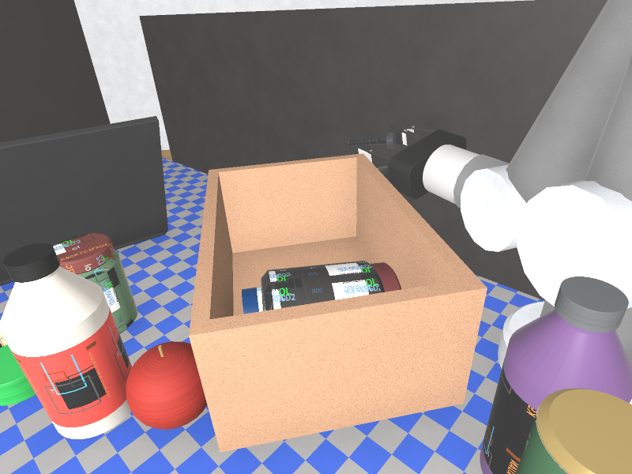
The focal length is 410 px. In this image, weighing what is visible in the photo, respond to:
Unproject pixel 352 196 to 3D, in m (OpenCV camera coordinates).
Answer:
(0.050, -0.055, 0.550)

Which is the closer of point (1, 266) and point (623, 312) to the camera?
point (623, 312)

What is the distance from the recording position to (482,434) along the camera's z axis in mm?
315

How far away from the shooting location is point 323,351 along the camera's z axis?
0.28 metres

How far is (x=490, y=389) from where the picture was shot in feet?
1.15

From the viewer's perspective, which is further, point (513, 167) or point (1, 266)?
point (1, 266)

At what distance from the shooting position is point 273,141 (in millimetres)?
922

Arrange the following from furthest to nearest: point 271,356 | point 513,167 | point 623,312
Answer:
point 513,167
point 271,356
point 623,312

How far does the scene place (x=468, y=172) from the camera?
48.1 cm

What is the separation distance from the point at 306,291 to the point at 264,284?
0.04 metres

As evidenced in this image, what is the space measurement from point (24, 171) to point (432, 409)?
45.0 cm

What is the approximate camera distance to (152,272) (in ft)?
1.74

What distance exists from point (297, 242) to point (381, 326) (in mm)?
304

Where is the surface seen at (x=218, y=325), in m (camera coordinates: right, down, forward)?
(-0.062, 0.056, 0.259)

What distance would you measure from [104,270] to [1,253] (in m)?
0.19

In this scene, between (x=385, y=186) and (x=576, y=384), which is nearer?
(x=576, y=384)

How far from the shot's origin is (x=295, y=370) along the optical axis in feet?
0.93

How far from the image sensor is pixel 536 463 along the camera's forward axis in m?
0.18

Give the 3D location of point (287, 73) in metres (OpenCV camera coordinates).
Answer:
(-0.057, -0.326, 0.811)

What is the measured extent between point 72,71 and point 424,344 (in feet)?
3.59

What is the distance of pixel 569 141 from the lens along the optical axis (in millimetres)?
327

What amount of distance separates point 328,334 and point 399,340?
0.176 feet

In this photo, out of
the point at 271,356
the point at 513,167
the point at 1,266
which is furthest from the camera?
the point at 1,266
